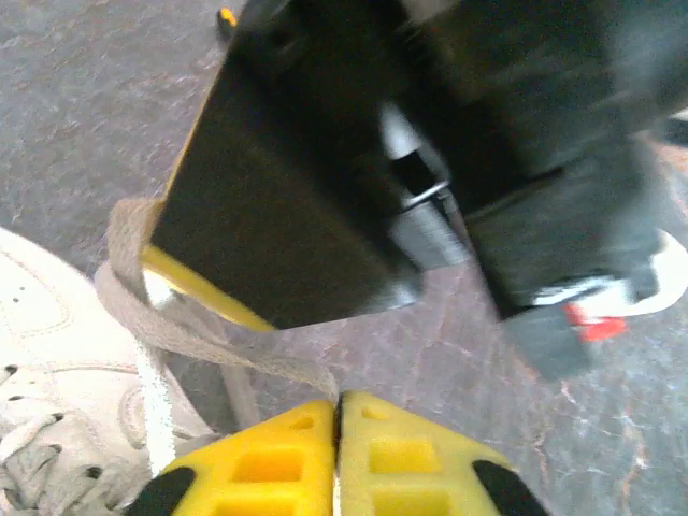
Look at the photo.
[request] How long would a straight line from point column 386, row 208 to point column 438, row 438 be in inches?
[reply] Estimated: 1.6 inches.
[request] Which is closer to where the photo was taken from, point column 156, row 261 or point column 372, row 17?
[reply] Point column 372, row 17, by the look of it.
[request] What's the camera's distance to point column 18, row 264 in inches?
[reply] Estimated at 6.7 inches.
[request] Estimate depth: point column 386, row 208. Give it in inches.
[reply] About 3.1 inches.
